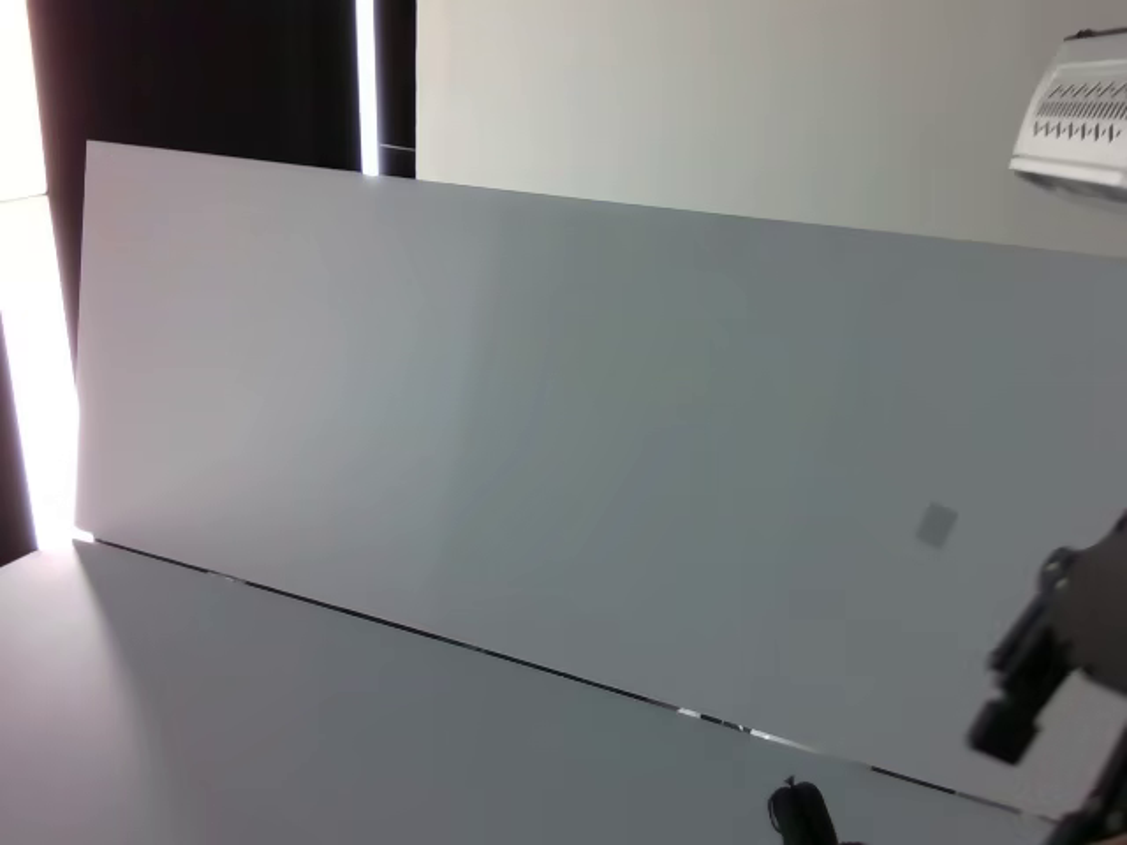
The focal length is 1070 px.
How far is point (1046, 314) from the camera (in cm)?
72.7
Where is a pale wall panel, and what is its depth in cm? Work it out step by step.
Pixel: (581, 458)
Edge pixels: (579, 677), (633, 206)
Size in the image = sqrt((633 - 579)^2 + (677 - 206)^2) = 474 px
Physical size ≈ 38.9 cm
Depth = focal length * physical size / size in the image = 1070 * 38.9 / 474 = 87.8 cm
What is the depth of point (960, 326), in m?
0.748
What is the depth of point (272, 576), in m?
1.007
